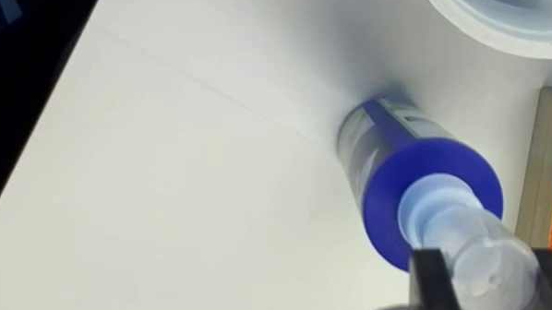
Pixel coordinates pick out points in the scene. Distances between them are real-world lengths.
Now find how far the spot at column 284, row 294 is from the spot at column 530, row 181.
6 inches.
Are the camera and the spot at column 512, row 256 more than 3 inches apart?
Yes.
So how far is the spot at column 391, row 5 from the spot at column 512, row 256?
9 inches.
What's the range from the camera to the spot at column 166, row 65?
15 inches.
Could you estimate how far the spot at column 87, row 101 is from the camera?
15 inches.
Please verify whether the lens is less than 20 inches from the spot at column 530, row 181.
Yes.
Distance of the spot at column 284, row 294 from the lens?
16 inches.
